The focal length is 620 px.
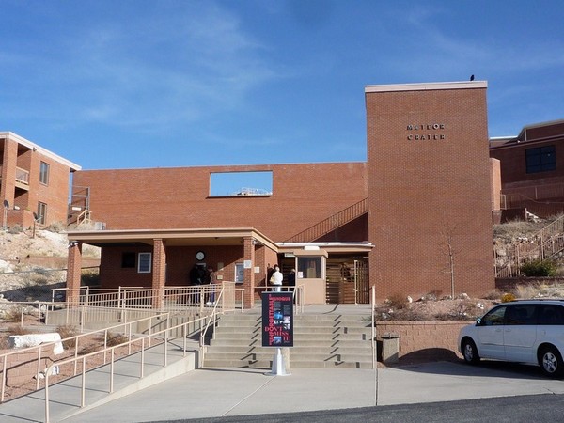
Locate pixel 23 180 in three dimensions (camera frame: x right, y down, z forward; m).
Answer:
(-18.36, -2.24, 44.12)

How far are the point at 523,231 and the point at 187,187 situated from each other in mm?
21130

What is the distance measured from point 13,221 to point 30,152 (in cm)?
548

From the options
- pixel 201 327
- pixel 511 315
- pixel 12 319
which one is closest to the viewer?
pixel 511 315

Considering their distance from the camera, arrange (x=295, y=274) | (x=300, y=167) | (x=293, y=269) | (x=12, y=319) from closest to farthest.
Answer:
(x=12, y=319) < (x=295, y=274) < (x=293, y=269) < (x=300, y=167)

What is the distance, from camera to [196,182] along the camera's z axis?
130ft

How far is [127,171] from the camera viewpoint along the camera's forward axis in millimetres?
41906

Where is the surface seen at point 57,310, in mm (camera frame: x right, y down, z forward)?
(-8830, 3906, 24422)

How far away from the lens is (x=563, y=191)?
1738 inches

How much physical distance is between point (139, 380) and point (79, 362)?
139 inches

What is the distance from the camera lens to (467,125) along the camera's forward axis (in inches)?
1203

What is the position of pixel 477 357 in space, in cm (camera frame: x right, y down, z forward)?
(504, 378, 1602)

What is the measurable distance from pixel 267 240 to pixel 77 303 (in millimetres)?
9250

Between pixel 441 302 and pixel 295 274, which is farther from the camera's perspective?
pixel 295 274

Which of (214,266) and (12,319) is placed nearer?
(12,319)

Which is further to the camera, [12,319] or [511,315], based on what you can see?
[12,319]

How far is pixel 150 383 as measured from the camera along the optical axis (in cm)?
1327

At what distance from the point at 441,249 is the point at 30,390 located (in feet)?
69.4

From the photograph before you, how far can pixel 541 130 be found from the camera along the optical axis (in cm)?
5825

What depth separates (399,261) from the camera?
30.0 meters

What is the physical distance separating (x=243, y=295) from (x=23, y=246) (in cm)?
2131

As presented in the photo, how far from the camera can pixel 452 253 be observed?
2945 centimetres

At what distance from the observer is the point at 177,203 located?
39781 mm
